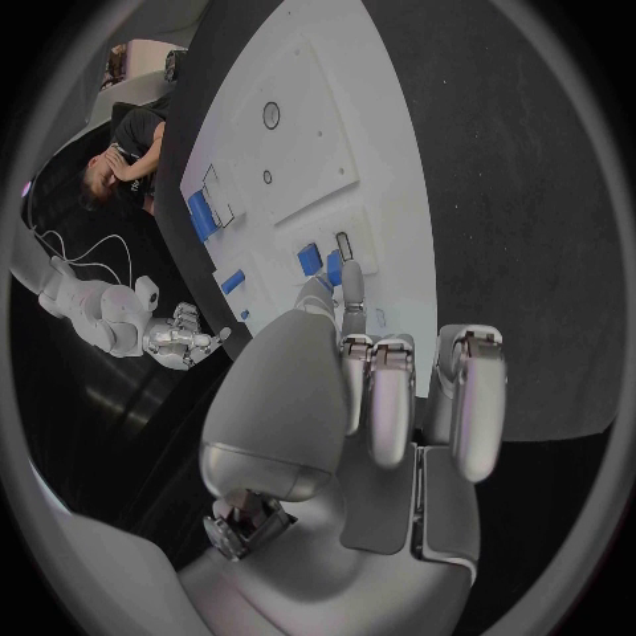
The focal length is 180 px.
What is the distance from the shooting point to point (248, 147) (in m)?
0.149

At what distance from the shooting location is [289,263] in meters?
0.205

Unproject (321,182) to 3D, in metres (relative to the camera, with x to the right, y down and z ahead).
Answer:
(0.001, -0.094, 0.135)

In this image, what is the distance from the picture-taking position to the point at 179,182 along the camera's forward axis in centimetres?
26.0

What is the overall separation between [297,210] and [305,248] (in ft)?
0.105

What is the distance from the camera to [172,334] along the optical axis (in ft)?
0.811

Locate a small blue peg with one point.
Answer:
[334, 272]

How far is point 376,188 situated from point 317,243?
0.071 meters

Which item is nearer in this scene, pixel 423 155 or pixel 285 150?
pixel 423 155

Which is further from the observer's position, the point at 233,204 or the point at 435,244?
the point at 233,204

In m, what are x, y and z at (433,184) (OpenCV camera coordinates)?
(0.086, -0.082, 0.103)

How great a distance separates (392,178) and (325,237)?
7.5cm

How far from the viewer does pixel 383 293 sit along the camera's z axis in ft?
0.563

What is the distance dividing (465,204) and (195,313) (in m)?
0.432

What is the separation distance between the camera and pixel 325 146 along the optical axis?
0.117 metres

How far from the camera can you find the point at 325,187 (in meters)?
0.136

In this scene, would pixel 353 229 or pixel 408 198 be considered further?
pixel 353 229

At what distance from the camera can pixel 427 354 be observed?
17.9 cm
